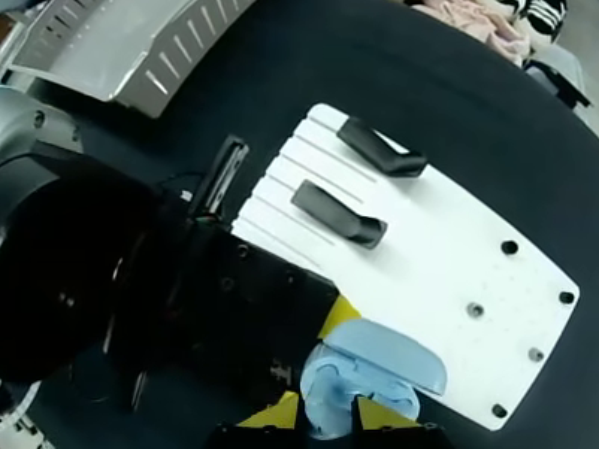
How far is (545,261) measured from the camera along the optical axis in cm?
21.3

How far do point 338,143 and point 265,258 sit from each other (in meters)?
0.16

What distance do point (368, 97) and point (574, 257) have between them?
247 mm

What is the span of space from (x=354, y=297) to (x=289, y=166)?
0.381 ft

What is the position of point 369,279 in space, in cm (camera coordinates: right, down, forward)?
(5.3, 4.1, 23.2)

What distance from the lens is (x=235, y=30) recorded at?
296 millimetres

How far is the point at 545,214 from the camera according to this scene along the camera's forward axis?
0.741 feet

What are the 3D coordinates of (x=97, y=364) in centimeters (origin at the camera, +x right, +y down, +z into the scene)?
(-22.1, 13.7, 26.3)

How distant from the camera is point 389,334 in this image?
9.7 centimetres

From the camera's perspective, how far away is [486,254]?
0.22 meters

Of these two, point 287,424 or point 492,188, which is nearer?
point 287,424

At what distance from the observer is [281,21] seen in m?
0.29

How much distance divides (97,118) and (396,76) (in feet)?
1.07

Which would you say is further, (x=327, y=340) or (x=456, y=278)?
(x=456, y=278)

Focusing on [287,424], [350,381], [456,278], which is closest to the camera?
[287,424]

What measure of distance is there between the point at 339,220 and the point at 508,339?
6.89 inches

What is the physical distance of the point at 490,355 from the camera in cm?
20.9

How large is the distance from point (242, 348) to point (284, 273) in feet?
0.12

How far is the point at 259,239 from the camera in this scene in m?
0.25

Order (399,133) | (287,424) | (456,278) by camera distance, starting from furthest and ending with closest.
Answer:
1. (399,133)
2. (456,278)
3. (287,424)

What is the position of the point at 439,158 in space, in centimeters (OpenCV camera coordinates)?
(11.7, -6.0, 24.6)

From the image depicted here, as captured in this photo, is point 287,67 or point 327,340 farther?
point 287,67

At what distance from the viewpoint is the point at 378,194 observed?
240 millimetres
